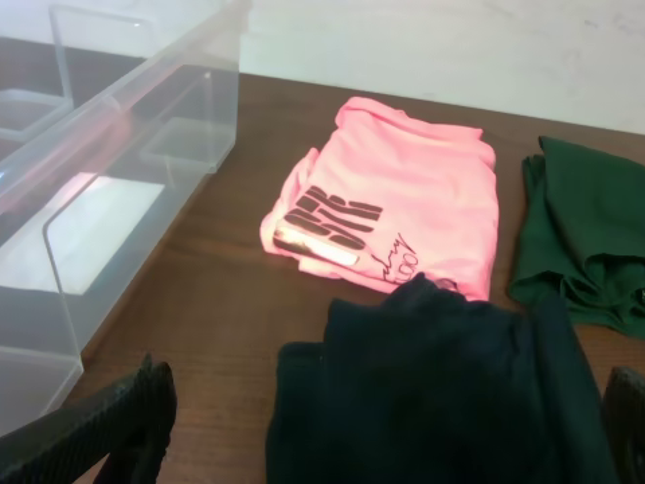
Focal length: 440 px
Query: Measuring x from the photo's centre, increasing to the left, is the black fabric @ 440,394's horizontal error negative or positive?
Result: Negative
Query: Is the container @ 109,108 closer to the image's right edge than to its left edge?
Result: No
